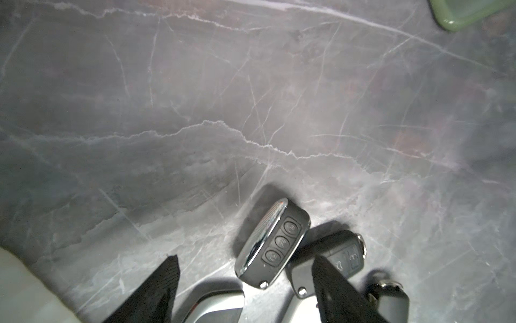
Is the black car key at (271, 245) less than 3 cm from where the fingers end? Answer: No.
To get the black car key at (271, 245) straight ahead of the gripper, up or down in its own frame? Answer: Down.
